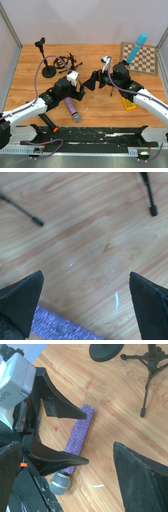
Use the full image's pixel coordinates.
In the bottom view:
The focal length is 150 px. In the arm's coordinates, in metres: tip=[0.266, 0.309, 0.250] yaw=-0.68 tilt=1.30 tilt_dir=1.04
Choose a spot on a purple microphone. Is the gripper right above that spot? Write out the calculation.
Purple microphone: at (79, 435)
Spot straight below the gripper: (119, 469)
Error right in the picture ≈ -0.085 m
Error up in the picture ≈ 0.087 m
Picture right, in the arm's axes = (cos(yaw), sin(yaw)) = (cos(-0.68), sin(-0.68)) = (0.778, -0.629)
Picture up, in the arm's axes = (-sin(yaw), cos(yaw)) = (0.629, 0.778)
Move = error right × picture right + error up × picture up = -0.085 × (0.778, -0.629) + 0.087 × (0.629, 0.778) = (-0.011, 0.121) m
Goal = tip + move = (0.266, 0.309) + (-0.011, 0.121) = (0.255, 0.430) m
Distance to move = √((-0.011)² + 0.121²) = 0.121 m
Lined up (within 0.02 m)? 0.121 ≥ 0.02, so no
